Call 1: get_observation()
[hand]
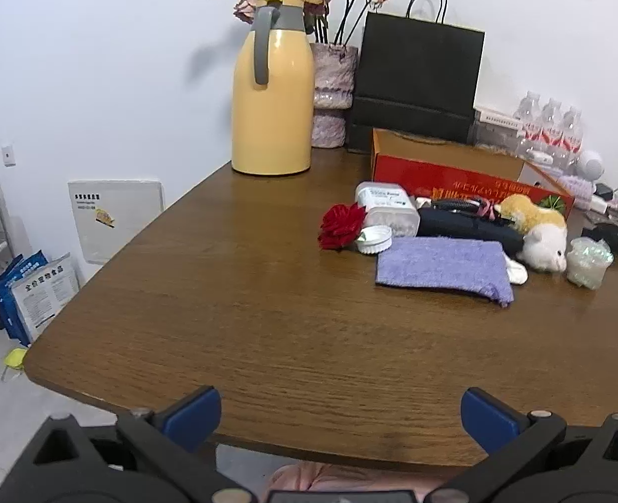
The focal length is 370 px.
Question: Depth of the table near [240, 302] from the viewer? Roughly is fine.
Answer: 31 centimeters

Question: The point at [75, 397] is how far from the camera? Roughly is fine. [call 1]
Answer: 22 centimeters

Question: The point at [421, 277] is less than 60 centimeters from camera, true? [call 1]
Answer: yes

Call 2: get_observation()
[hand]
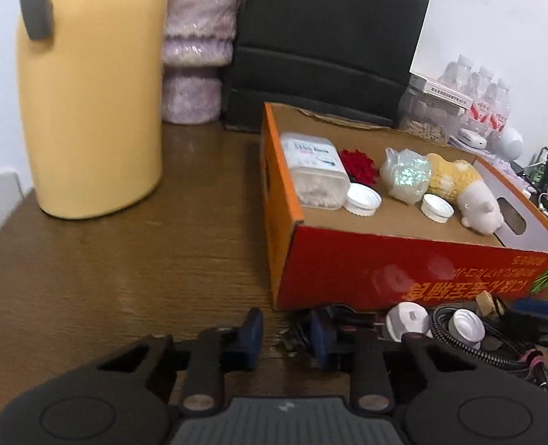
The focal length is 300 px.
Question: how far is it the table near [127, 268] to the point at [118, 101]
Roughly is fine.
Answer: 13 centimeters

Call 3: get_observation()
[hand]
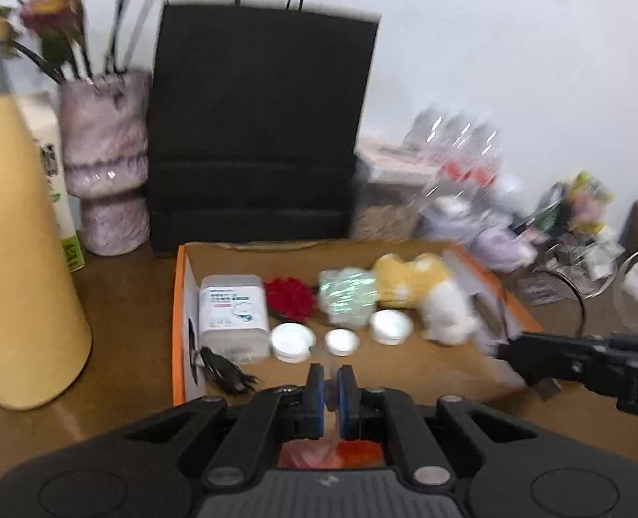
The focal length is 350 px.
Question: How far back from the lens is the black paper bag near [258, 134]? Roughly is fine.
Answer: 39 centimeters

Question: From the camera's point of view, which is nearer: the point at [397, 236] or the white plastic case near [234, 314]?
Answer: the white plastic case near [234, 314]

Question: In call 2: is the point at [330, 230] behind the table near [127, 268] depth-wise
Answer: no

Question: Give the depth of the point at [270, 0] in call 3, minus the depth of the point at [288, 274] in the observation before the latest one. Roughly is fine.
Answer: 22 centimeters

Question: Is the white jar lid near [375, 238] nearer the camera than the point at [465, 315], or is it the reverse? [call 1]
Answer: the point at [465, 315]

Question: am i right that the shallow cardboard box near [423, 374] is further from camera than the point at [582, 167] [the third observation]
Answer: no

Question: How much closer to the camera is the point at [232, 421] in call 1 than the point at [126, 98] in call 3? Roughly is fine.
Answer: 11 centimeters

